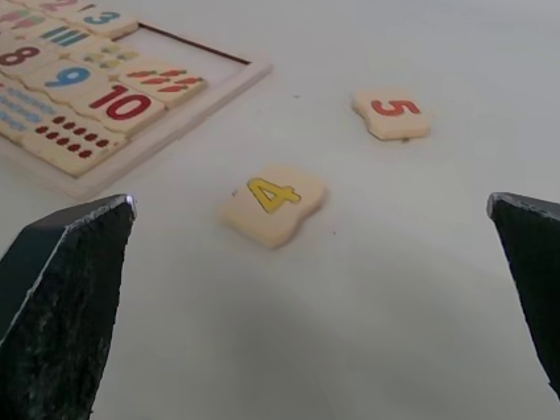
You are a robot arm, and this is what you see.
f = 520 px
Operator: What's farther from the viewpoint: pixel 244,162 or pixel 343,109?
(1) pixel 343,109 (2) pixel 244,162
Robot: (1) pixel 343,109
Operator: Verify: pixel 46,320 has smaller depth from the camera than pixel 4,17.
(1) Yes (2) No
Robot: (1) Yes
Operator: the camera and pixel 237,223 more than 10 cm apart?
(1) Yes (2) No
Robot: (1) Yes
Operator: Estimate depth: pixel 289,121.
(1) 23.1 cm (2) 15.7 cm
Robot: (1) 23.1 cm
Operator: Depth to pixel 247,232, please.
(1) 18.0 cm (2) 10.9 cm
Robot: (1) 18.0 cm
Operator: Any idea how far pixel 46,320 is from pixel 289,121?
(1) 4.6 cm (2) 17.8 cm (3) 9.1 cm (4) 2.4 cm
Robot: (2) 17.8 cm
